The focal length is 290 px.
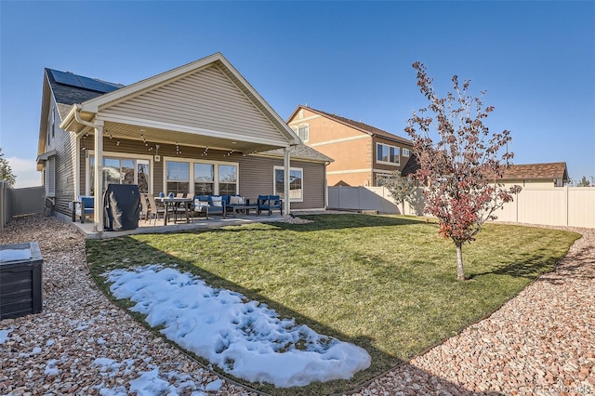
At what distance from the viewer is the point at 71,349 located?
2672 mm

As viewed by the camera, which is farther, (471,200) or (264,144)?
(264,144)

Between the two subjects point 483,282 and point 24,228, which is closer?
point 483,282

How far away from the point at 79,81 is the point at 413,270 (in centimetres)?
1666

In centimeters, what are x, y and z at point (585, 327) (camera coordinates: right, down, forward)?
(322, 145, 325)

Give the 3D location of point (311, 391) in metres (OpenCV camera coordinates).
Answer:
(0.11, 1.45, 2.18)

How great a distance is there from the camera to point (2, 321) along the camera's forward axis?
3215 millimetres

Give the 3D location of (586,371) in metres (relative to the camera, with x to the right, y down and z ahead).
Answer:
(2.43, 1.46, 2.45)

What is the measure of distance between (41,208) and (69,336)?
19.1m

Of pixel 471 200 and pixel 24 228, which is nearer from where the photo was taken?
pixel 471 200

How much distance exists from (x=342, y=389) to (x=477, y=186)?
3.47 meters

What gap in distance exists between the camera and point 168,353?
268 cm

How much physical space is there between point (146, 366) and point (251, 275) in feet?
8.02

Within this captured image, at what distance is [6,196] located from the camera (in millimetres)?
11383

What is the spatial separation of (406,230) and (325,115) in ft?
55.8

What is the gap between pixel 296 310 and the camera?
3621mm

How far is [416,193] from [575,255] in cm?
979

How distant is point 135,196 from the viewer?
7895mm

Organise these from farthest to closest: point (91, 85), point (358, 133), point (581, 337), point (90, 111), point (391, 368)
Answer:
point (358, 133), point (91, 85), point (90, 111), point (581, 337), point (391, 368)

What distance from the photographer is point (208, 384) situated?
2225mm

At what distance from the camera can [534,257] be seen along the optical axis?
21.1ft

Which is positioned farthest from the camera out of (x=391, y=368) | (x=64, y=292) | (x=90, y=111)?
(x=90, y=111)

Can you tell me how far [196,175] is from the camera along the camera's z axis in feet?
40.5
